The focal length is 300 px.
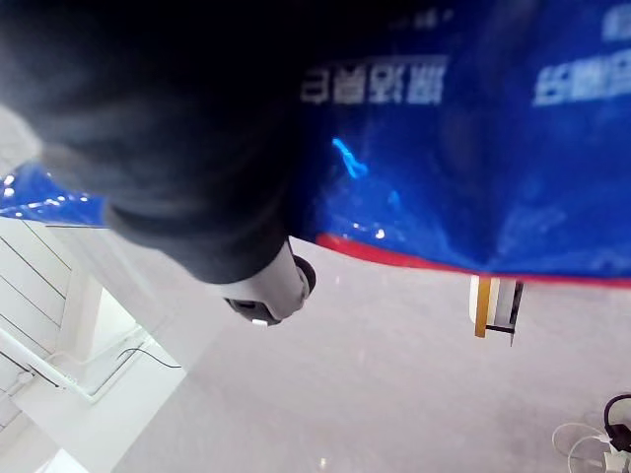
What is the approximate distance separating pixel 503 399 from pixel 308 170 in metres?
0.809

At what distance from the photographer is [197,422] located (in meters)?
1.248

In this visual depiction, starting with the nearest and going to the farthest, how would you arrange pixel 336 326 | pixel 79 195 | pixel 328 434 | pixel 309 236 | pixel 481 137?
pixel 481 137 → pixel 309 236 → pixel 79 195 → pixel 336 326 → pixel 328 434

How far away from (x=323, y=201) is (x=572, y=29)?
0.187ft

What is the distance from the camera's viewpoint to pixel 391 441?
100.8cm

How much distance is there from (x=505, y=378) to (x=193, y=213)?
75.7 cm

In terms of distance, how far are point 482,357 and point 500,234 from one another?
66.9cm

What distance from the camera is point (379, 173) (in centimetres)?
7.2

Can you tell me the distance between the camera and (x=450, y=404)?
75.0 cm

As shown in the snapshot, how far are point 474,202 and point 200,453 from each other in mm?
1435

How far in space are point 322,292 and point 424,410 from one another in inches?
17.98

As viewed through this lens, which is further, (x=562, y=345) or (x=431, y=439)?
(x=431, y=439)

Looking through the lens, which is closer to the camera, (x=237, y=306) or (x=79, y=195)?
(x=237, y=306)

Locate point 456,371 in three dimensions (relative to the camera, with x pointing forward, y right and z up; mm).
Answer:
(671, 337, -282)

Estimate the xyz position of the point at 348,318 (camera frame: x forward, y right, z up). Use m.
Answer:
(0.724, 0.100, -0.174)

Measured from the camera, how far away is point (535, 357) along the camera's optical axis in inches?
21.56

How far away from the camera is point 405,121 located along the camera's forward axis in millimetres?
64

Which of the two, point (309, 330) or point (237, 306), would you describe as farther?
point (309, 330)

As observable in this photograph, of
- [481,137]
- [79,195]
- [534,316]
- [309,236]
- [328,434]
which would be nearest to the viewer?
[481,137]

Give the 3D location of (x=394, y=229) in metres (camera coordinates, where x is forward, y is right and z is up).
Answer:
(0.076, 0.022, 0.005)

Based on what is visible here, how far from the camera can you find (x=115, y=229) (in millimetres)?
73

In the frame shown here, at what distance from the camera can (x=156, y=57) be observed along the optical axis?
0.044m

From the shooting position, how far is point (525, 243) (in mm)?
65
